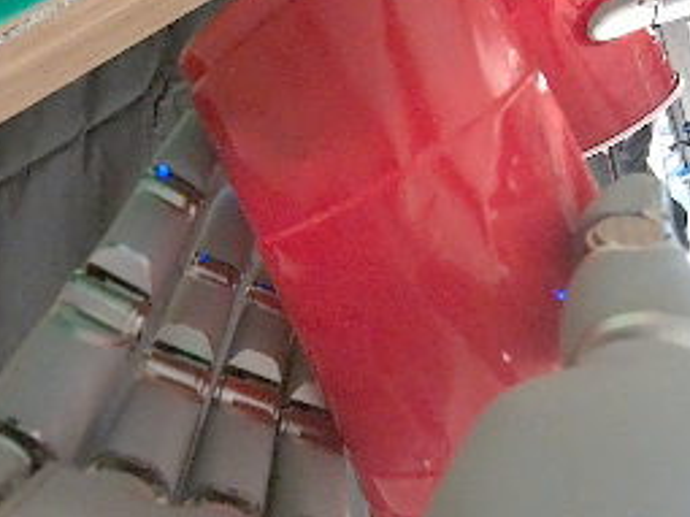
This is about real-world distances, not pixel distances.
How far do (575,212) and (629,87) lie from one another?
0.288 metres

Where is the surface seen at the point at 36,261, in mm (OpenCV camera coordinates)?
(-369, 4, 695)

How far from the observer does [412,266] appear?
0.105 m

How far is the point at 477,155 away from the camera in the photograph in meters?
0.102

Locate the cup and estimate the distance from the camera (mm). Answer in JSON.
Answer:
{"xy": [396, 171], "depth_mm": 102}

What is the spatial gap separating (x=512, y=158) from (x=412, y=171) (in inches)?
0.63

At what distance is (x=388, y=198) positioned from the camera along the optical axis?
103 millimetres

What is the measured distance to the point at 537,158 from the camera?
10.4 centimetres

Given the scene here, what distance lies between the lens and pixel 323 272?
4.22 inches

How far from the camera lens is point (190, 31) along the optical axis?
2.659ft

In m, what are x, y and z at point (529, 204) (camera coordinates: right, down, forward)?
(0.029, -0.007, 0.104)

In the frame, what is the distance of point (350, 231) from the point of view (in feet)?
0.345

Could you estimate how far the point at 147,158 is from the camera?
2.538 ft
